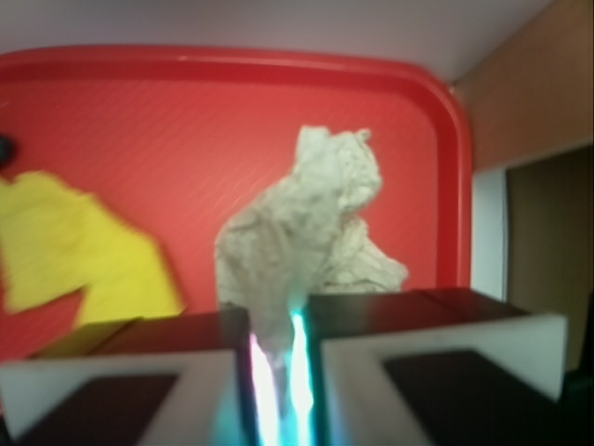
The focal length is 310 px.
Point (377,213) lies at roughly 23.8 cm from the camera.
The camera sees point (26,224) at a depth of 21.6 cm.
Measured from the camera, point (138,242) is 21.8 cm away.
The depth of point (97,189) is 22.4 cm.
The camera depth at point (41,287) is 21.5 cm.
Looking through the camera, point (448,268) is about 22.8 cm away.
From where the picture was taken, point (253,114) is about 23.4 cm away.
The estimated distance from point (138,242) to point (41,287) is 8.2 cm.
